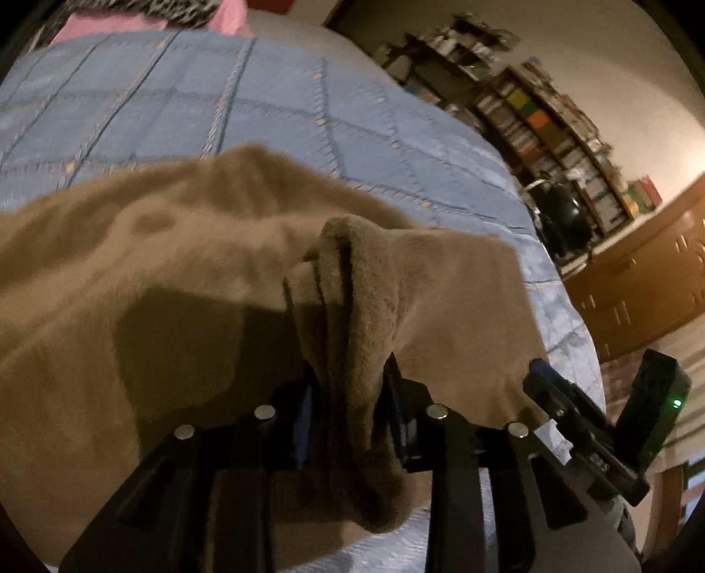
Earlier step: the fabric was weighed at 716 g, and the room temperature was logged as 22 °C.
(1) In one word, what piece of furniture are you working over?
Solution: Bed
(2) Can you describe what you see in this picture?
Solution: A black gripper is at a bunched-up brown cloth lying on a blue quilted bed cover, with a full bookshelf and wooden furniture in the background.
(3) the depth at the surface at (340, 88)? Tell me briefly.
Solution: The depth is 14.3 in.
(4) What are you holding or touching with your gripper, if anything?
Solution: A brown piece of fabric.
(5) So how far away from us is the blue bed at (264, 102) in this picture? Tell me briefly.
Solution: Somewhere near 10.6 in.
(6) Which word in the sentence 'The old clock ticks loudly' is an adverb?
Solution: The adverb in that sentence is 'loudly'.
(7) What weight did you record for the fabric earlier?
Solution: The fabric's recorded weight was 716 g.
